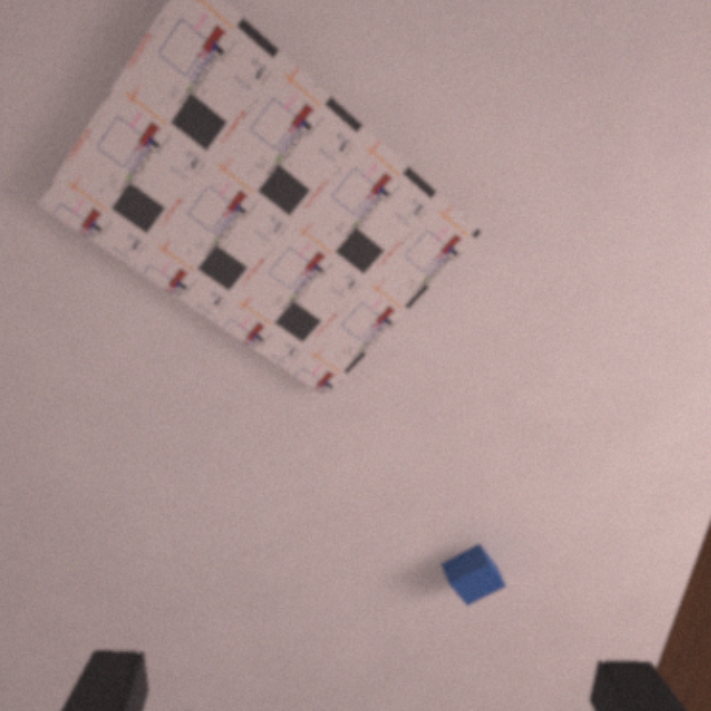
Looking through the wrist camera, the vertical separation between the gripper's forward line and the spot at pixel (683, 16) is 14.9 centimetres up.
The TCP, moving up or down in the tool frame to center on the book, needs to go 5.4 centimetres up.
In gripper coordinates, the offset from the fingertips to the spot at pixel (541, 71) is 11.7 centimetres right, 12.0 centimetres up and 31.0 centimetres forward.
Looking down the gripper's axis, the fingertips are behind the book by 28.8 centimetres.
